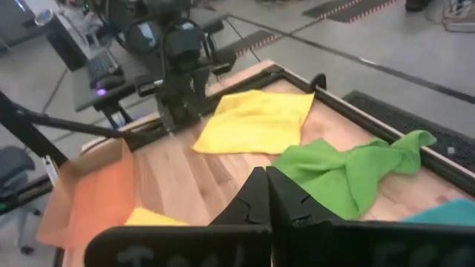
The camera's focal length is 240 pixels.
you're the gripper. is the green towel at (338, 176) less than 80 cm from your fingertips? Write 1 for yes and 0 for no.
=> 1
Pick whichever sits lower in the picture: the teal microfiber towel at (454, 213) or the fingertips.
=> the teal microfiber towel at (454, 213)
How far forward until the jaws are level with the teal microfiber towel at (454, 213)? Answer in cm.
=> 21.3 cm
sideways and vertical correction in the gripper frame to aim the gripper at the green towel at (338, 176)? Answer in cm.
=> 17.9 cm to the right; 17.8 cm down
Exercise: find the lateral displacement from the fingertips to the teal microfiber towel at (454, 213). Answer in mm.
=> 328 mm to the right
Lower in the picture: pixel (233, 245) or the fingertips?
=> pixel (233, 245)
